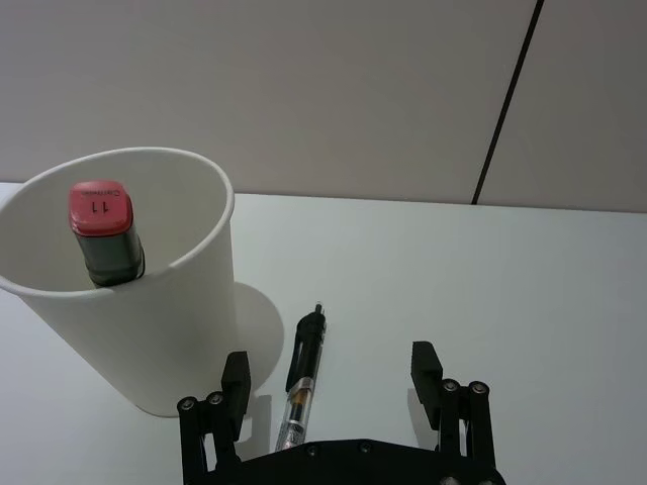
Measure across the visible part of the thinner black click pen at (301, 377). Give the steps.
True span ~ 1.5 cm
Endpoints: (288, 375), (315, 380)
Span in pixels = sqrt((315 - 288)**2 + (380 - 375)**2) = 27 px
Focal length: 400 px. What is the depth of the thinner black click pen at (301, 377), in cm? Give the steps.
Distance from the camera = focal length * true span / span in pixels = 400 * 1.5 / 27 = 22.2 cm
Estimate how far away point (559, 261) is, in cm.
27.5
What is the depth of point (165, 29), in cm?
25.9
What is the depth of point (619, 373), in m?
0.22
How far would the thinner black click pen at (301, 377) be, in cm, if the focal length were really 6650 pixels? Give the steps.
Distance from the camera = focal length * true span / span in pixels = 6650 * 1.5 / 27 = 369.4 cm
